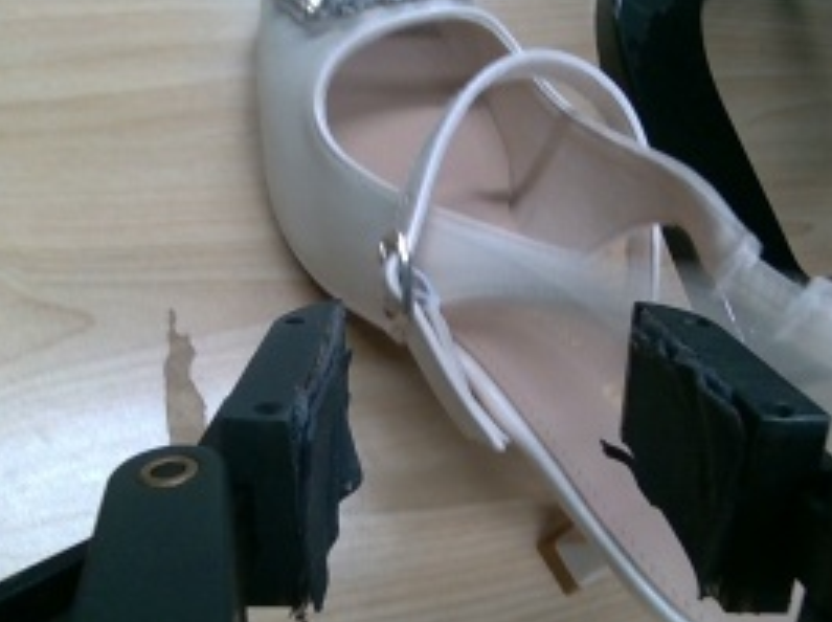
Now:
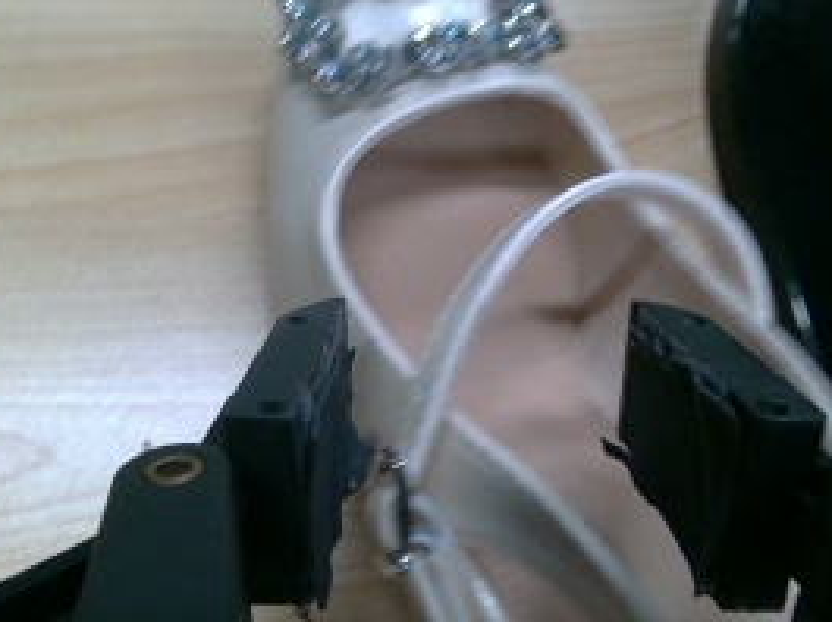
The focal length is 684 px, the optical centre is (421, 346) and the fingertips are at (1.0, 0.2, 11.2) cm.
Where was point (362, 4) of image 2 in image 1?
out of view
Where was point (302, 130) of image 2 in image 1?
[289, 49]
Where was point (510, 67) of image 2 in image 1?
out of view
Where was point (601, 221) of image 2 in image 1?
[520, 112]
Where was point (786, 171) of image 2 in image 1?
[664, 99]
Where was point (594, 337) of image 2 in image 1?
[526, 211]
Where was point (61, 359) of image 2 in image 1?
[94, 248]
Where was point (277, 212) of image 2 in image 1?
[270, 121]
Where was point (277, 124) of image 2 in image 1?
[265, 54]
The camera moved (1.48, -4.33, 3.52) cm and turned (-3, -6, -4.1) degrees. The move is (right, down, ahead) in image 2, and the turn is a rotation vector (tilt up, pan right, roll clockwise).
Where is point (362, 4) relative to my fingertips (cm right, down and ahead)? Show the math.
Same point in image 1: out of view, so can't triangulate
Depth ≈ 13.8 cm
Right of the camera = (x − centre x) × depth ÷ focal length = (362 − 421) × 13.8 ÷ 684 = -1.2 cm
Down from the camera = (y − centre y) × depth ÷ focal length = (4 − 346) × 13.8 ÷ 684 = -6.9 cm
Offset = (right, down, depth) − fingertips = (-1.2, -6.9, 13.8) − (1.0, 0.2, 11.2) = (-2.2, -7.1, 2.6) cm
Would the fingertips close on that exact spot? no
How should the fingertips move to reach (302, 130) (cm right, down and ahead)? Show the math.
Same point in image 1: (289, 49)
Lens distortion: small
Corrected for the turn = (289, 49) rotated by (3, 6, 4.1) degrees = (383, 3)
Disparity in y = 3 − 130 = -127 px
Pixels from centre = 3 − 346 = -343 px
Depth = (focal length × move down − pixels from centre × move ahead) ÷ disparity = (684 × (-4.33) − (-343) × 3.52) ÷ (-127) = (-2961.72 − (-1207.36)) ÷ (-127) = -1754.36 ÷ (-127) = 13.8 cm
Right of the camera = (x − centre x) × depth ÷ focal length = (302 − 421) × 13.8 ÷ 684 = -2.4 cm
Down from the camera = (y − centre y) × depth ÷ focal length = (130 − 346) × 13.8 ÷ 684 = -4.4 cm
Offset = (right, down, depth) − fingertips = (-2.4, -4.4, 13.8) − (1.0, 0.2, 11.2) = (-3.4, -4.6, 2.6) cm
Would the fingertips close on that exact spot? no
